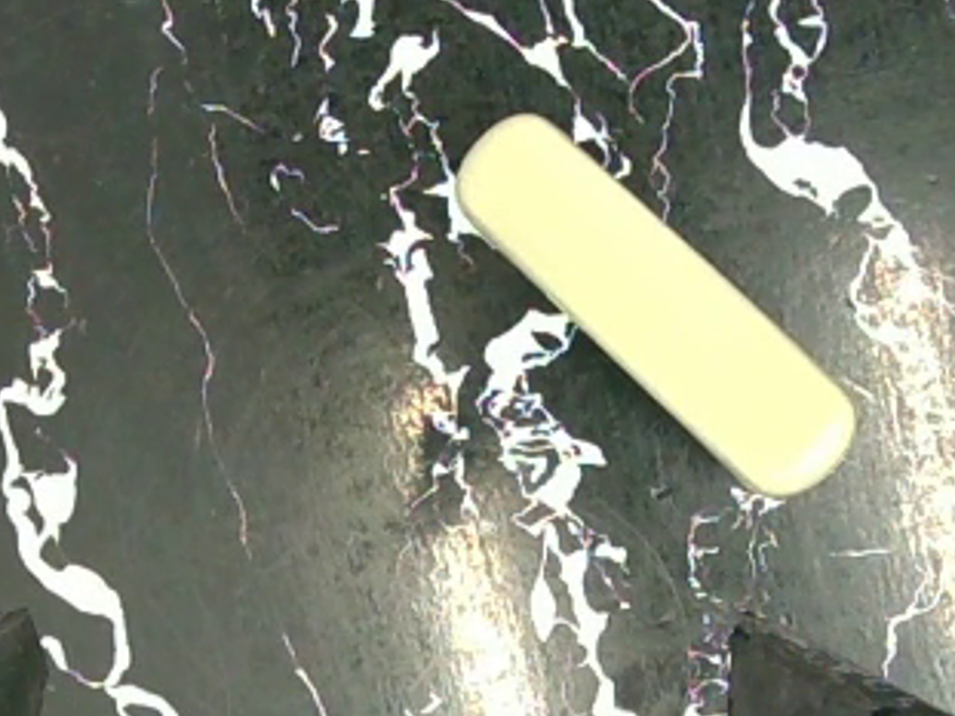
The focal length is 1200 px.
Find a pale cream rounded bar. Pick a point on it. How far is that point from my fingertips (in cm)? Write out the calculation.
Where the fingertips would meet: at (375, 640), depth ≈ 14.9 cm
Pale cream rounded bar: at (655, 305), depth ≈ 25.2 cm
Ahead = object depth − fingertip depth = 25.2 − 14.9 = 10.3 cm
Right of the fingertips ≈ 5.8 cm
Down from the fingertips ≈ -5.7 cm
Total distance = √(ahead² + right² + down²) = √(10.3² + 5.8² + (-5.7)²) = 13.1 cm
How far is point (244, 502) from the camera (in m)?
0.326
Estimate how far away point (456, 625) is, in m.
0.319
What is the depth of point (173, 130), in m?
0.316
